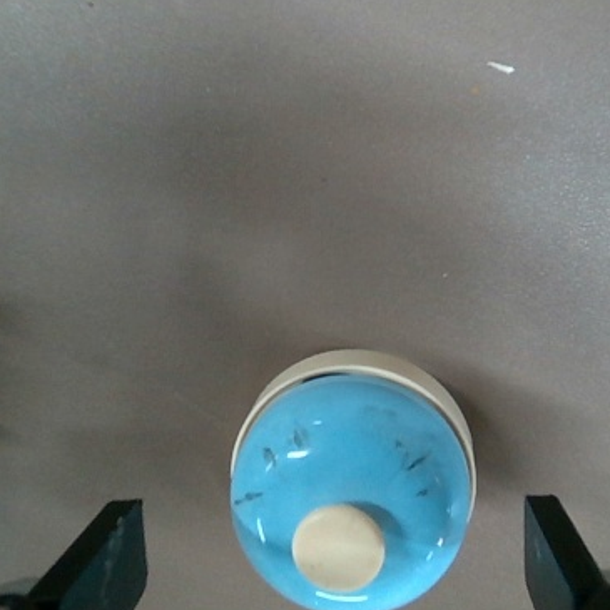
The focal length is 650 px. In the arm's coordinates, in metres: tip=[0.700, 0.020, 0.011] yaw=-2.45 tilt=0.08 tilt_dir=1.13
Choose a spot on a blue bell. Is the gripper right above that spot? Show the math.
Blue bell: pixel (353, 505)
Where the gripper would land: (333, 508)
Error right in the picture ≈ 0.007 m
Error up in the picture ≈ 0.012 m
Picture right, in the arm's axes = (cos(yaw), sin(yaw)) = (cos(-2.45), sin(-2.45)) = (-0.770, -0.638)
Picture up, in the arm's axes = (-sin(yaw), cos(yaw)) = (0.638, -0.770)
Move = error right × picture right + error up × picture up = 0.007 × (-0.770, -0.638) + 0.012 × (0.638, -0.770) = (0.002, -0.014) m
New position = tip + move = (0.700, 0.020) + (0.002, -0.014) = (0.702, 0.006) m
Distance to move = √(0.002² + (-0.014)²) = 0.014 m
Lined up (within 0.02 m)? 0.014 < 0.02, so yes
